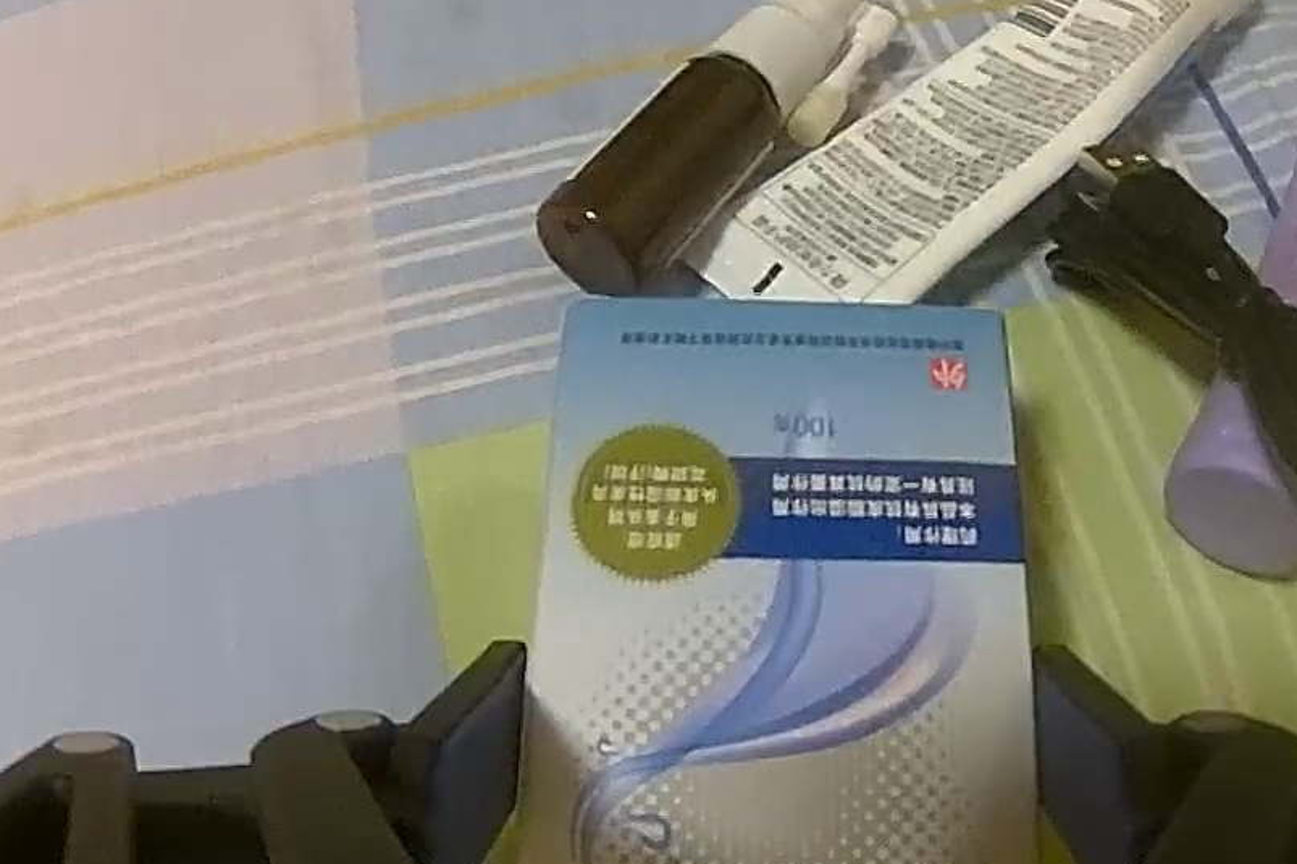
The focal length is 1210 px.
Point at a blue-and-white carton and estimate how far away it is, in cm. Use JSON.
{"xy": [782, 629], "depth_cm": 14.2}
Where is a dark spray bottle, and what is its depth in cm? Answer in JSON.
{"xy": [685, 144], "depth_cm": 20.7}
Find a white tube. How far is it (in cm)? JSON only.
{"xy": [1024, 96], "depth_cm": 22.7}
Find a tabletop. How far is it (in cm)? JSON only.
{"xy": [168, 128], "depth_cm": 23.4}
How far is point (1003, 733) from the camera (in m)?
0.136
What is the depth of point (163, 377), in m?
0.206
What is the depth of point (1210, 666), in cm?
18.5
